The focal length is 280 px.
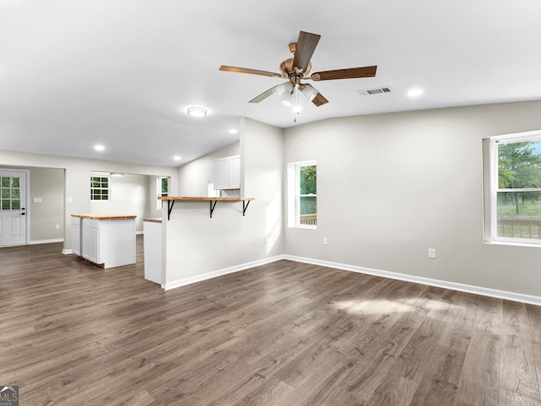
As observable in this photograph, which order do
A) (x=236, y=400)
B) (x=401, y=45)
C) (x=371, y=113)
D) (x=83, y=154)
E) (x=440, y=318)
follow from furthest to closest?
(x=83, y=154), (x=371, y=113), (x=440, y=318), (x=401, y=45), (x=236, y=400)

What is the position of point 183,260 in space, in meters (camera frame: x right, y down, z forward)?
(-1.24, 0.80, 3.85)

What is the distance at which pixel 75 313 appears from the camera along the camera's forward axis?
2.84 meters

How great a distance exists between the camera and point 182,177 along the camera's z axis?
27.0 ft

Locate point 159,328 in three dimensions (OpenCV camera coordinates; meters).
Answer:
(-1.03, 1.16, 2.52)

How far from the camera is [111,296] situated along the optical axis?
3381 mm

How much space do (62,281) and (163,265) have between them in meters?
1.70

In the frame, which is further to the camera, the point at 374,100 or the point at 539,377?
the point at 374,100

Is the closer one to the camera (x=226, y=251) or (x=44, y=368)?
(x=44, y=368)

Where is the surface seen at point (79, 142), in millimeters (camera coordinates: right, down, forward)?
(-3986, -1269, 5619)

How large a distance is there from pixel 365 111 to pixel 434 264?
7.98 ft

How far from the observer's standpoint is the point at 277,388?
1.74 metres

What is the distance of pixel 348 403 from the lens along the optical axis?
1.63m

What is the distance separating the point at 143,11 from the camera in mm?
2063

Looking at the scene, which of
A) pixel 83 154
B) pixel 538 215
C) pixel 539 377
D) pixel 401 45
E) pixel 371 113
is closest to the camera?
pixel 539 377

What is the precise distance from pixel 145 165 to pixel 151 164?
0.52 ft

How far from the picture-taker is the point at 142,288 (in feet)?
12.1

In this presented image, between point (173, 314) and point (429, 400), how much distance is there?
2.28m

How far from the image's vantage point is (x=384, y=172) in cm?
431

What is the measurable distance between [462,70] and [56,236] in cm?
1020

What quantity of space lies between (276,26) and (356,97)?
1.85m

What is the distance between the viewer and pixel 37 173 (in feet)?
25.4

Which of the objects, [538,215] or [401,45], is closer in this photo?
[401,45]
